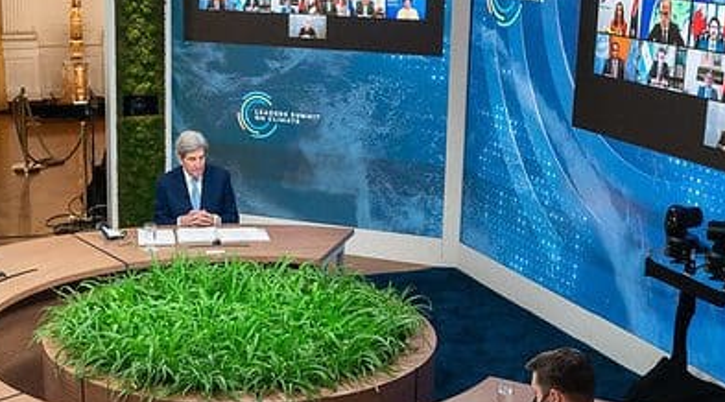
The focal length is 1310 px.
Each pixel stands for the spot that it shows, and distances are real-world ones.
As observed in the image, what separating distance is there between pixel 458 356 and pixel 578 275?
1016 millimetres

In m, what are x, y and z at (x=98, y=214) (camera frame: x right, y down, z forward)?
(-2.14, 0.11, 10.49)

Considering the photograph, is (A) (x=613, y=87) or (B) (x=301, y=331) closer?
(B) (x=301, y=331)

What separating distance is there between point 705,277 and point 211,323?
2.91m

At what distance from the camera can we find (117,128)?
9798 mm

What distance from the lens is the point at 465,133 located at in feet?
31.4

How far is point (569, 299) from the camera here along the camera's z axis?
8492 millimetres

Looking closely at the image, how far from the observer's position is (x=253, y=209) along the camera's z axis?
10329 millimetres

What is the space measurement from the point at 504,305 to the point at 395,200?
1.35m

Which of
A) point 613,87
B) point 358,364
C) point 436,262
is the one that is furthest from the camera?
point 436,262

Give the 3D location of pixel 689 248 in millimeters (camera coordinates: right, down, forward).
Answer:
(1684, 247, 6900)

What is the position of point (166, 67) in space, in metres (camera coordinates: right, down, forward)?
(-1.50, -1.02, 9.99)

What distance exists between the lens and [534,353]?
806 cm

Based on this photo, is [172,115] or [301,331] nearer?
[301,331]

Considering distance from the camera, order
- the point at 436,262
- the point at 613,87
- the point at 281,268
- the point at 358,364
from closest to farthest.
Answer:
the point at 358,364, the point at 281,268, the point at 613,87, the point at 436,262

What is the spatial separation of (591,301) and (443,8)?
243 centimetres

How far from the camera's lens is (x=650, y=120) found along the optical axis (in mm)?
7558

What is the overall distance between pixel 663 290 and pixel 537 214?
1.38m

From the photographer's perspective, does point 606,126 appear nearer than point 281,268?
No

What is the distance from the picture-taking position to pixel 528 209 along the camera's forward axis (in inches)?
349

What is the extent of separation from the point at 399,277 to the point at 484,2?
2.03m

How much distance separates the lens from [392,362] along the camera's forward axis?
579 centimetres

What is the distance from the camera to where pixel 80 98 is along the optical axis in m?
15.6
